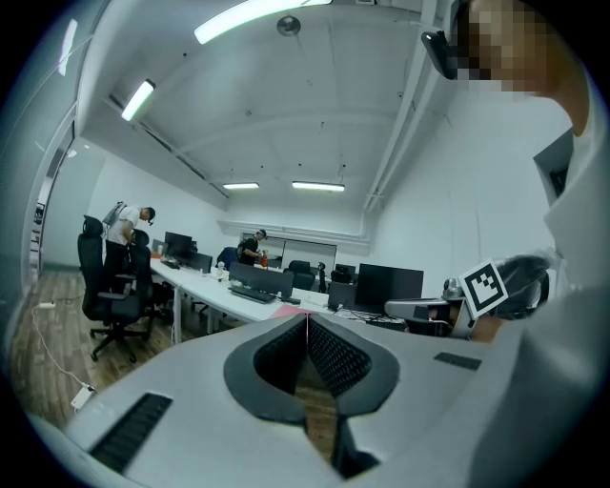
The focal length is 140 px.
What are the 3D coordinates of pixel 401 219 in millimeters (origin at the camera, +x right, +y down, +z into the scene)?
(1630, -421, 2202)

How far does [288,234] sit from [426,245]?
3830mm

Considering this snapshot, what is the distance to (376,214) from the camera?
4.069 m

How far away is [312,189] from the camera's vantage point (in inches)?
177.03

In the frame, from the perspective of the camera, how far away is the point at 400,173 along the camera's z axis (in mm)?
2286

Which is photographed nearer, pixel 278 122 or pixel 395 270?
pixel 395 270

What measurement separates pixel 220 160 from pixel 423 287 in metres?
5.069

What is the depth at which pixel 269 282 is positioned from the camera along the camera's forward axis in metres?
1.451

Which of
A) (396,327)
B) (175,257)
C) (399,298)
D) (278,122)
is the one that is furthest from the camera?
(278,122)

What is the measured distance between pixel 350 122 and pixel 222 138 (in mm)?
2738

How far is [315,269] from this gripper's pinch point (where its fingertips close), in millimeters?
4298

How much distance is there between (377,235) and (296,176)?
269.5cm

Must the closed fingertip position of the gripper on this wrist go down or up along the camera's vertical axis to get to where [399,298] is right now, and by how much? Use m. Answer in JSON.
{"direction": "down", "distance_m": 0.424}

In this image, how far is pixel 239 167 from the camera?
3.620 meters

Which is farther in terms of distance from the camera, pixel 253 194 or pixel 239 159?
pixel 253 194

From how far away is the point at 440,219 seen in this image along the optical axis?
3.744 feet

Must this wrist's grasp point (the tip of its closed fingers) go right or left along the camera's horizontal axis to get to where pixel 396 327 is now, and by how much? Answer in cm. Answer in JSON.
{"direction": "right", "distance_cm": 64.6}

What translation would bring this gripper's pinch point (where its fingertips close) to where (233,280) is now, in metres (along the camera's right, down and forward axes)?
(-0.819, 0.350, 1.349)

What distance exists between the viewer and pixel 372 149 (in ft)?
7.758

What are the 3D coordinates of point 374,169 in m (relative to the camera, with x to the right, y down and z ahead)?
(1.526, -1.707, 2.888)

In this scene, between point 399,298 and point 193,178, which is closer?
point 399,298

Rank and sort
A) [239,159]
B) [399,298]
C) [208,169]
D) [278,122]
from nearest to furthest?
[399,298] < [278,122] < [239,159] < [208,169]

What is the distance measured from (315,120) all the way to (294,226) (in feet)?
9.028

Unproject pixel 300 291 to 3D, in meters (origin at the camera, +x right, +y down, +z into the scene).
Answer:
(-0.082, 0.629, 1.863)

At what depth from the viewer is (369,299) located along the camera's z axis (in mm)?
1130

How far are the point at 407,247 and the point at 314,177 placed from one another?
2.767m

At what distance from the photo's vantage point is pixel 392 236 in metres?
2.592
